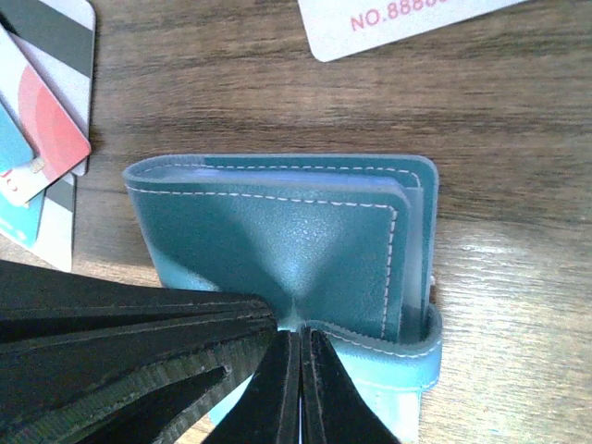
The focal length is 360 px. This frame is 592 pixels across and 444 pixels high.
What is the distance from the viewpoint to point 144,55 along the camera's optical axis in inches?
3.32

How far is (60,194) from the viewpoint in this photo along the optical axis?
0.394 ft

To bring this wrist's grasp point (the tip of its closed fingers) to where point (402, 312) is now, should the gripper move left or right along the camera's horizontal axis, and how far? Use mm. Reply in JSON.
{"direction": "right", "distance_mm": 25}

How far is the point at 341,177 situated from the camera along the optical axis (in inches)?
3.19

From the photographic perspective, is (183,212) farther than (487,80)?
Yes

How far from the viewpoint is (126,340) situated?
7.4cm

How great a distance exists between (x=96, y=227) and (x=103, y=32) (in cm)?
6.4

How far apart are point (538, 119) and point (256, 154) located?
0.189 feet

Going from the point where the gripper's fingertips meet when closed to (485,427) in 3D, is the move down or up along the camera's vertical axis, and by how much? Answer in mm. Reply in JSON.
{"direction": "down", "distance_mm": 30}

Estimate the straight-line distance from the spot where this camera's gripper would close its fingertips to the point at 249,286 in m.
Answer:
0.02

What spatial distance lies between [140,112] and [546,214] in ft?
0.32

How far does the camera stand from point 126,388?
6.8 centimetres

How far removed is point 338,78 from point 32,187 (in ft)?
0.36

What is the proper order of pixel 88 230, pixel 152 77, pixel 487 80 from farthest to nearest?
pixel 88 230
pixel 152 77
pixel 487 80

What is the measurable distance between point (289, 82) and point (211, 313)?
56 mm

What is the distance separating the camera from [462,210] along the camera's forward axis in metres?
0.08

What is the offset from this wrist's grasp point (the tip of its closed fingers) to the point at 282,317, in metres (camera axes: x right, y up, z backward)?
(-0.005, 0.009, -0.001)

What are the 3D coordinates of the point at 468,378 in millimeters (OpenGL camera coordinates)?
(51, -45, -104)

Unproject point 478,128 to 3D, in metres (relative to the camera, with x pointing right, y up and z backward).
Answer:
(0.035, 0.018, -0.069)

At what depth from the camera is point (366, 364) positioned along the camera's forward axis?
9.0cm

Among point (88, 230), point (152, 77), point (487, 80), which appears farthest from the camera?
point (88, 230)

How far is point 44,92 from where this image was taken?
98mm

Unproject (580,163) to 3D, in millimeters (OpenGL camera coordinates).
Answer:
(53, 11, -66)

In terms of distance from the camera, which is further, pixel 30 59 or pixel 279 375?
pixel 30 59

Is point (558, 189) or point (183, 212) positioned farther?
point (183, 212)

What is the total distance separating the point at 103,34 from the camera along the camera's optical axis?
8.5 cm

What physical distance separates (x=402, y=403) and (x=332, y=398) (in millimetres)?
45
